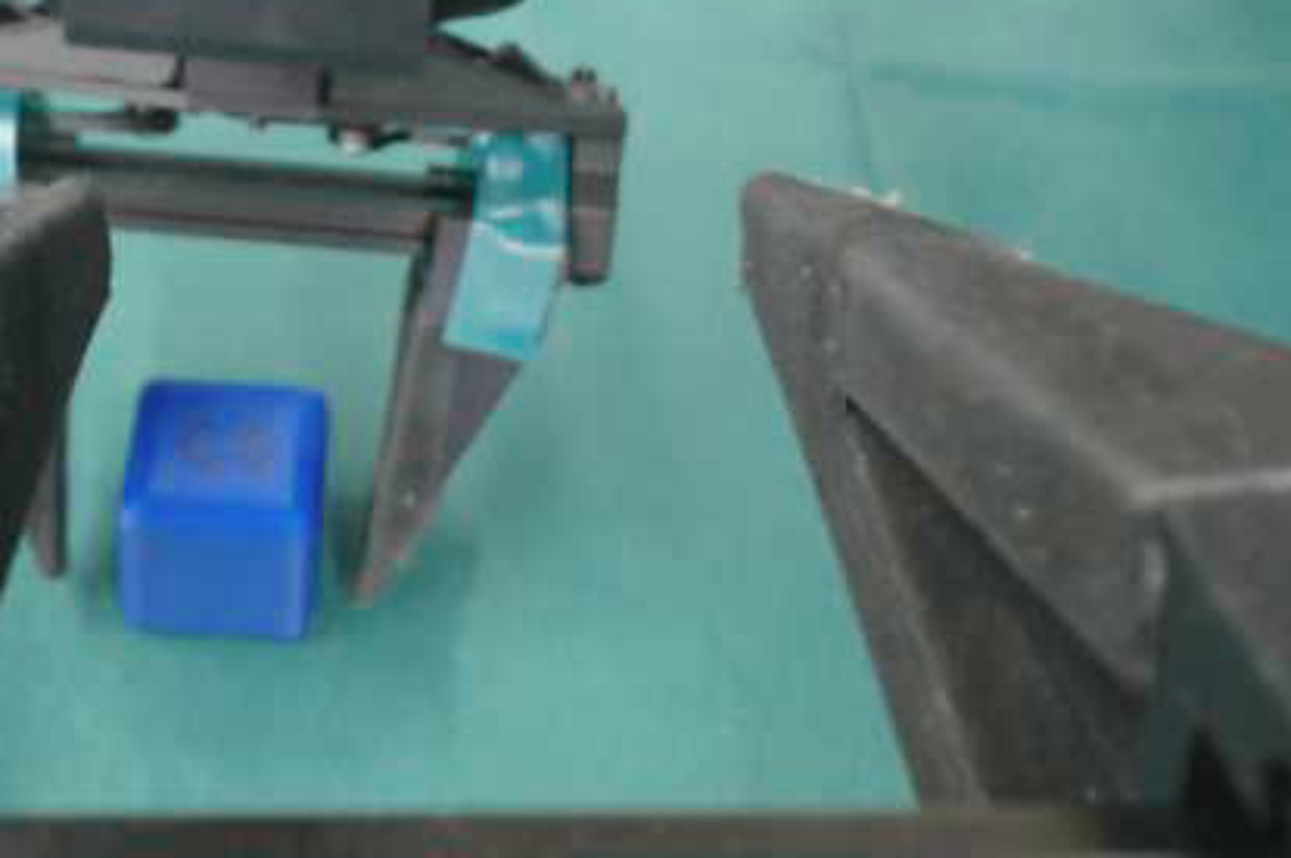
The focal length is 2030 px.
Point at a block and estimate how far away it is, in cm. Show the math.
Pixel: (228, 508)
Edges: (214, 636), (227, 382)
Size in the image = sqrt((227 - 214)**2 + (636 - 382)**2) = 254 px
Actual size ~ 5.1 cm
Distance = focal length * actual size / size in the image = 2030 * 5.1 / 254 = 40.8 cm
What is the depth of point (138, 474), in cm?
39.1
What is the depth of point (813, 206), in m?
0.141
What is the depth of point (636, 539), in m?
0.443
